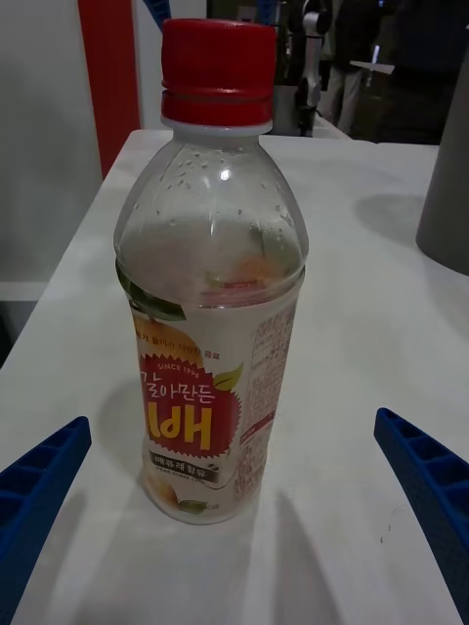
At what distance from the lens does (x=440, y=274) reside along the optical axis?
16.98 inches

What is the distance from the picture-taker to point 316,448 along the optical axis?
0.777ft

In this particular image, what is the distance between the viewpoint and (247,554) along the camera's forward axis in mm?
184

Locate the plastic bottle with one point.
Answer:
(209, 282)

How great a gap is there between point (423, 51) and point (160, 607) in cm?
127.3

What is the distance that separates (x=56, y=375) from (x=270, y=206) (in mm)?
222

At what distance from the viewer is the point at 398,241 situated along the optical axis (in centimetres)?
49.4

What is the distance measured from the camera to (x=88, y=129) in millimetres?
945

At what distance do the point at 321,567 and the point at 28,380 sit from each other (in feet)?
0.70

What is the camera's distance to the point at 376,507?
20.9cm

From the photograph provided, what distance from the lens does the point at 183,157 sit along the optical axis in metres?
0.10

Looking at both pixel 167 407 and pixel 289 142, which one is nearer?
pixel 167 407

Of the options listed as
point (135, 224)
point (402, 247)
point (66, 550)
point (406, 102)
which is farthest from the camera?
point (406, 102)

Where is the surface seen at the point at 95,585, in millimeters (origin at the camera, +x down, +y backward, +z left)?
(120, -169, 60)

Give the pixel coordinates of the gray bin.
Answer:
(451, 185)

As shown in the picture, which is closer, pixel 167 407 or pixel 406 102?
pixel 167 407

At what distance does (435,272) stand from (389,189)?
28.3 cm

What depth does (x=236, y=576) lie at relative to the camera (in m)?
0.18

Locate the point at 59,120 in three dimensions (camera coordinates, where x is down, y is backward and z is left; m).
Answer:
(-0.474, -0.924, 0.417)
